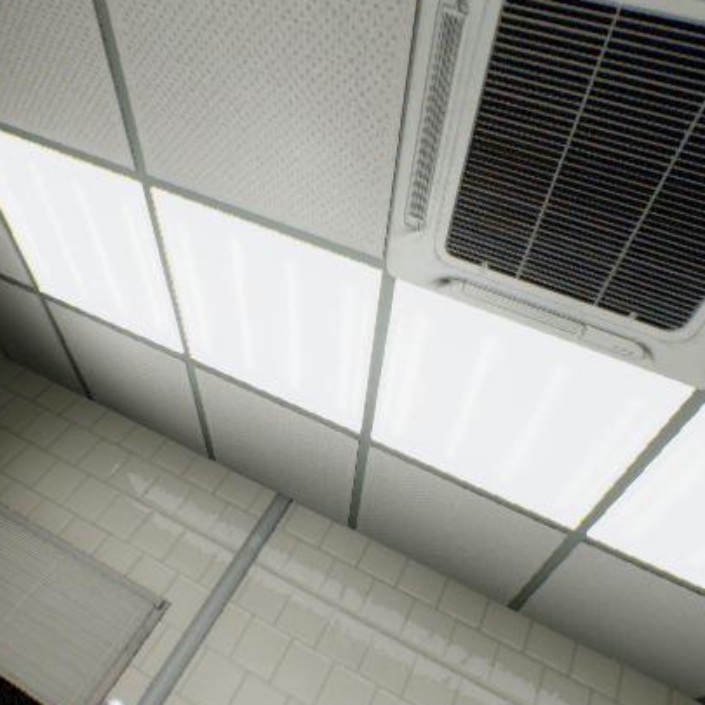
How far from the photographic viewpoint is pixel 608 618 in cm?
264

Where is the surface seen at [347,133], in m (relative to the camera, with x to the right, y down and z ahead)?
(-0.02, -0.61, 1.60)

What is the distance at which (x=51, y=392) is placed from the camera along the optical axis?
12.7 ft

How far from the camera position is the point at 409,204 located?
159cm

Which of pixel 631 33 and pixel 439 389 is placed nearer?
pixel 631 33

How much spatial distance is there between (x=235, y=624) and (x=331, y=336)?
177 cm

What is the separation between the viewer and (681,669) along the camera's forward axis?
2636 mm

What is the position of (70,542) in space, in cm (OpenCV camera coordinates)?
(-164, 111, 315)

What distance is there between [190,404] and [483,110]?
7.77 ft

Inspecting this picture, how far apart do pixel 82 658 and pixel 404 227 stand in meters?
2.64

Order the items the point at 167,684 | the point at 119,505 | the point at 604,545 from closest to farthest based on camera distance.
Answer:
1. the point at 604,545
2. the point at 167,684
3. the point at 119,505

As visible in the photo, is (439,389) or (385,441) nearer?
(439,389)

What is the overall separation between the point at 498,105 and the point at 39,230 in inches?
89.5

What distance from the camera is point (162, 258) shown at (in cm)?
240

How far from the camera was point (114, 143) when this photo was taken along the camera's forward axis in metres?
2.06

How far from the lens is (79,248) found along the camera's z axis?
2.61 m

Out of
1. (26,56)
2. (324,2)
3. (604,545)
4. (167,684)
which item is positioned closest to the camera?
(324,2)

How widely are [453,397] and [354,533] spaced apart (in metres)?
1.55

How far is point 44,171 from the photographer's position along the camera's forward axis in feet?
7.71

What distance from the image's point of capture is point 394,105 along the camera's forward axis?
1490mm

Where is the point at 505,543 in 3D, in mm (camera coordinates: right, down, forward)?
(734, 924, 2616)

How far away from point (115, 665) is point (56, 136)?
97.2 inches

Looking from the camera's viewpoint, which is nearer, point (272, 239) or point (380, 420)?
point (272, 239)
